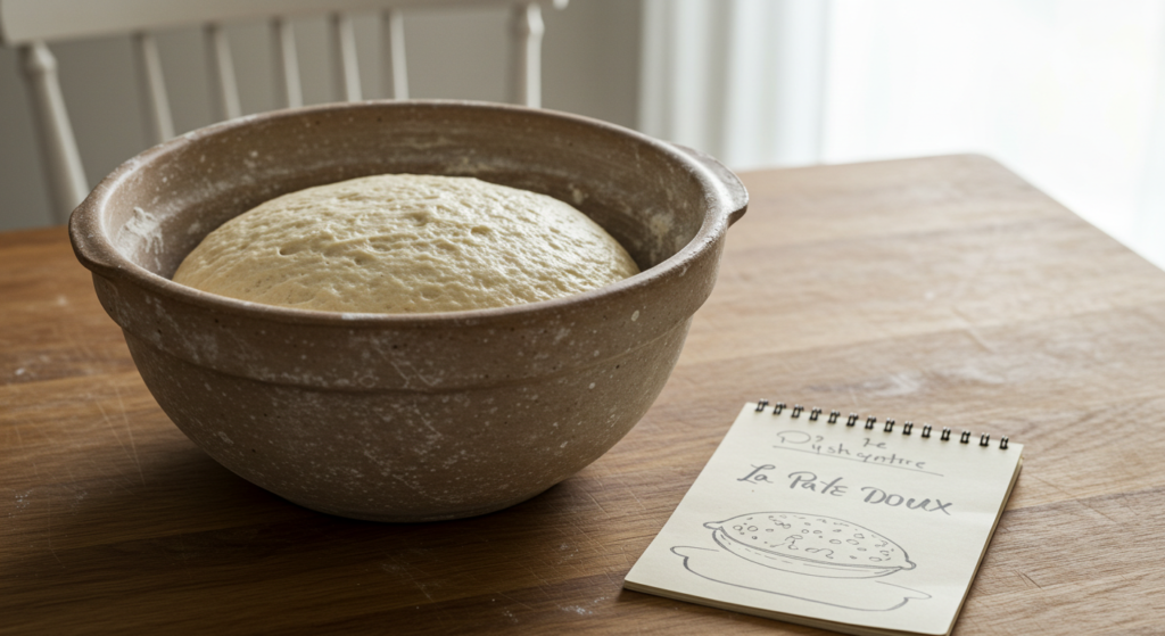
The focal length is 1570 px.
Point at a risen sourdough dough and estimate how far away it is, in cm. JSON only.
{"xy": [404, 248], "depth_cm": 70.3}
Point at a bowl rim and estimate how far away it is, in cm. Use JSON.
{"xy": [125, 266], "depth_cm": 63.2}
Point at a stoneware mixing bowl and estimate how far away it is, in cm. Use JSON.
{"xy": [409, 368], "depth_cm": 60.9}
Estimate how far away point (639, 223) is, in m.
0.802
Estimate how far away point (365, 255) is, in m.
0.697
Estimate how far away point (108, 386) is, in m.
0.827
